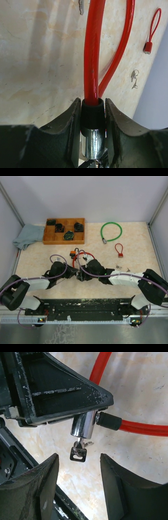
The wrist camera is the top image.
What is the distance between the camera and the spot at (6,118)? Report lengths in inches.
4.9
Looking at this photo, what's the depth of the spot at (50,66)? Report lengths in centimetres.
14.4
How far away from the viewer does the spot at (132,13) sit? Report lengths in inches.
9.0
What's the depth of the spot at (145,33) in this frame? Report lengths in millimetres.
382
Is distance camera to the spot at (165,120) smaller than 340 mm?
no
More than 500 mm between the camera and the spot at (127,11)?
no
